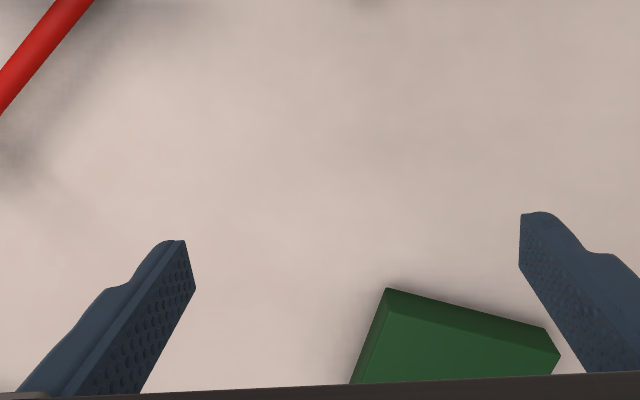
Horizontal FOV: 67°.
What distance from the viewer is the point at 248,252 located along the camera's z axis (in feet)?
1.093

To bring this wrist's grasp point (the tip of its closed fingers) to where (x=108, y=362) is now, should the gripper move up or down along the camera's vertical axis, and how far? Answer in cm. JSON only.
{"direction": "down", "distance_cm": 2.0}

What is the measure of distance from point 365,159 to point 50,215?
219mm

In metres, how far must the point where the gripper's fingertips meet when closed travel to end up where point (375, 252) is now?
0.169

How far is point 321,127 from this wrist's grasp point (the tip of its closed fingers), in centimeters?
14.9

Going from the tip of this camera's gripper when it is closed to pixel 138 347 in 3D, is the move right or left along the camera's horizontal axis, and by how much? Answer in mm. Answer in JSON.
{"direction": "left", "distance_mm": 58}

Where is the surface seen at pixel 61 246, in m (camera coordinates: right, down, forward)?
(-0.183, 0.033, 0.339)

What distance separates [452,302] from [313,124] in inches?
6.31

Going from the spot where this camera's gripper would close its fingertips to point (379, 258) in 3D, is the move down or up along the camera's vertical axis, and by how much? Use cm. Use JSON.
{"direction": "down", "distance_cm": 2.2}

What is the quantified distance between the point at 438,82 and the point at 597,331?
20.3 cm

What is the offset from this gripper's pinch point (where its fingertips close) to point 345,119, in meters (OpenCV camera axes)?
(0.006, -0.067, 0.132)

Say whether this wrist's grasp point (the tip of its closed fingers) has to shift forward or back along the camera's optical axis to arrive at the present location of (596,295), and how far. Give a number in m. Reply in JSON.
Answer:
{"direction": "back", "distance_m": 0.053}

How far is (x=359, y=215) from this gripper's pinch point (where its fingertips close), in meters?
0.157

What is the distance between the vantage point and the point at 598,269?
4.61 inches

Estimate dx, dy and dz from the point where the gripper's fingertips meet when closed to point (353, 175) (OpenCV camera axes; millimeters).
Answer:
(11, -34, 145)

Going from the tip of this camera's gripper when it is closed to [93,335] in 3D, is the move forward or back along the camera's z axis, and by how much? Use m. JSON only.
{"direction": "back", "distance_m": 0.047}

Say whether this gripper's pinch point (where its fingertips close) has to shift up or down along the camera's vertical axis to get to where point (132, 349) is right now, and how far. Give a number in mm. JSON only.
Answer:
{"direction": "down", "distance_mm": 20}

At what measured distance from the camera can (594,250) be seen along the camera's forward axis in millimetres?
319

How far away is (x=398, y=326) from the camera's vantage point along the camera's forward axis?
31.4cm

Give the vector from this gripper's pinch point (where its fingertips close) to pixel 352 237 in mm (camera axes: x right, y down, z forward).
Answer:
(12, 7, 162)
